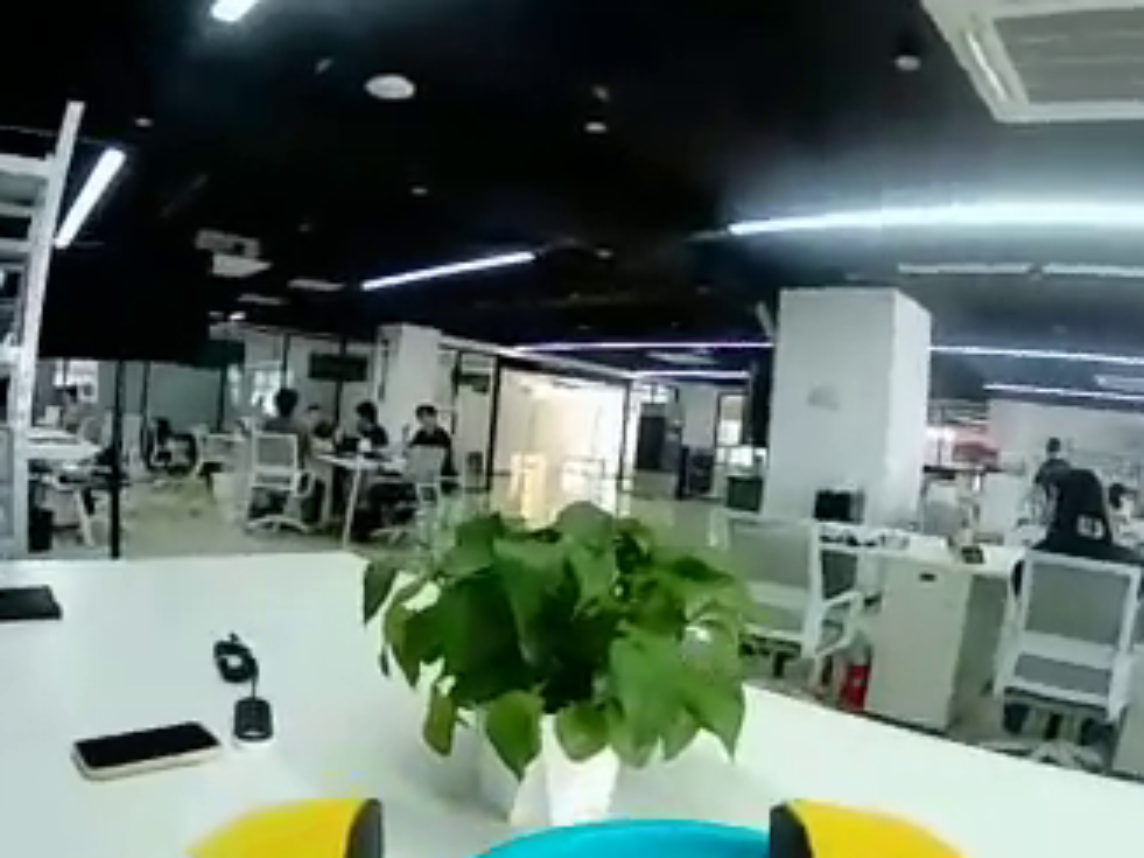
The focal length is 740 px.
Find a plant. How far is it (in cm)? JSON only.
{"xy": [578, 621], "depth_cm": 60.2}
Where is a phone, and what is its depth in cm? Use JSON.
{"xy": [166, 744], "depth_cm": 68.4}
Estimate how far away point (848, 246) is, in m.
4.573
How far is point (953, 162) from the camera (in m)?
2.935
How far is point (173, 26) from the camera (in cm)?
244.8
